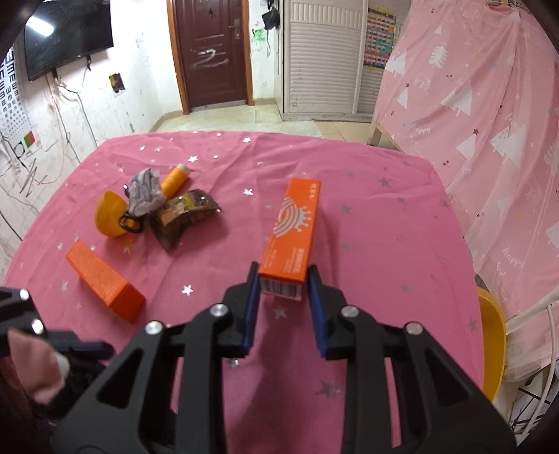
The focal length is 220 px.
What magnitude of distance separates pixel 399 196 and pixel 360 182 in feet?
0.142

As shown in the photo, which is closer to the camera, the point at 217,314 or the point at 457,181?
the point at 217,314

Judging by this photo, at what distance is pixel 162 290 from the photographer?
12.8cm

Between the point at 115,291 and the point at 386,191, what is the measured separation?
0.240m

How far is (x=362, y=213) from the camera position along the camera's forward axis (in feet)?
0.582

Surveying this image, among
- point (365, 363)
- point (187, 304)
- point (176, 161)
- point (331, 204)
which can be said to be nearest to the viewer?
point (365, 363)

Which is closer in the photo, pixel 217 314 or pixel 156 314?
pixel 217 314

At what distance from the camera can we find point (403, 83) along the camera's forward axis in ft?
3.558

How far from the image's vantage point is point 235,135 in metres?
0.266

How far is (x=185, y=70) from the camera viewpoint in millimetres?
1916

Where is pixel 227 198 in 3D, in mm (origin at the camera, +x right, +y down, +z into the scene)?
(-51, -19, 189)

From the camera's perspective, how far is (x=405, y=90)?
1084mm

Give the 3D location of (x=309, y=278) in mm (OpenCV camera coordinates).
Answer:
(13, 31, 109)

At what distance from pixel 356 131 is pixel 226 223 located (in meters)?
2.084

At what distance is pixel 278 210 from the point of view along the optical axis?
0.179m

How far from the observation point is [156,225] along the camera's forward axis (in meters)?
0.157

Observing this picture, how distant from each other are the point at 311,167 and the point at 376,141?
175.0 centimetres
